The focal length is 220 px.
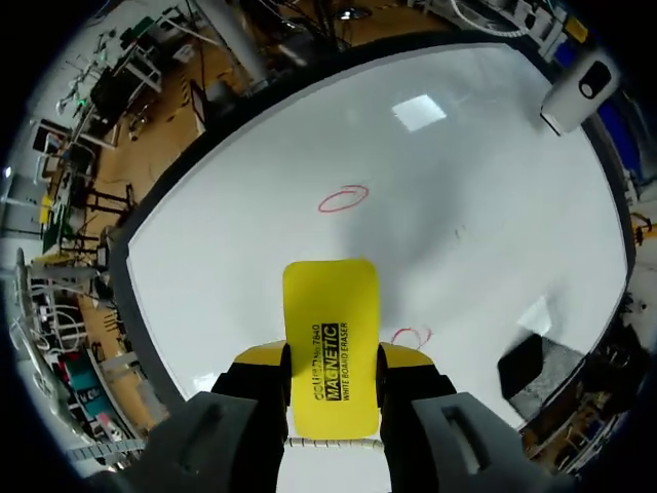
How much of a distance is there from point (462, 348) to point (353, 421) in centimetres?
15.6

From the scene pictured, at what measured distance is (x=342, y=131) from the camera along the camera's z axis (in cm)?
20.5

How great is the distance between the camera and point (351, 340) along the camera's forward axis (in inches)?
3.62

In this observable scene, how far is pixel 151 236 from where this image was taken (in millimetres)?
248

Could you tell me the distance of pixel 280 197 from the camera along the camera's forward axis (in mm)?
213

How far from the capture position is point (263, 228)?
8.45 inches

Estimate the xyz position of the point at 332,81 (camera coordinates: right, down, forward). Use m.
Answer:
(-0.002, -0.212, 0.210)

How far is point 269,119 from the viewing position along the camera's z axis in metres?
0.220

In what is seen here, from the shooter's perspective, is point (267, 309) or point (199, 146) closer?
point (267, 309)

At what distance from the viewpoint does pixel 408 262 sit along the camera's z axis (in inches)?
7.53

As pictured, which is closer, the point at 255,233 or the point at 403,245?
the point at 403,245

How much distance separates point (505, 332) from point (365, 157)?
242 millimetres

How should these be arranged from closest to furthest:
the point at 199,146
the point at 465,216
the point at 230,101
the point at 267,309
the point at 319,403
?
the point at 319,403 < the point at 465,216 < the point at 267,309 < the point at 199,146 < the point at 230,101

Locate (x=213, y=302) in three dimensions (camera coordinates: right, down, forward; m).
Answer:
(-0.142, 0.060, 0.222)

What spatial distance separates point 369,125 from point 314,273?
18.3 cm

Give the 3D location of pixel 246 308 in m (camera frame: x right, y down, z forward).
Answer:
(-0.093, 0.062, 0.214)

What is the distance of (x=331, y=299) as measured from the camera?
9.7 centimetres

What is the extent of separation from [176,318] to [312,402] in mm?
258

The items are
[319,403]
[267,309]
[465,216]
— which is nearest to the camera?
[319,403]

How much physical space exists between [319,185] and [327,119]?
0.266ft

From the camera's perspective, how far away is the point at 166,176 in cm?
25.0

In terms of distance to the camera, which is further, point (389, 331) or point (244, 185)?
point (244, 185)

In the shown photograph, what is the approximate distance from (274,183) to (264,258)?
0.260 ft
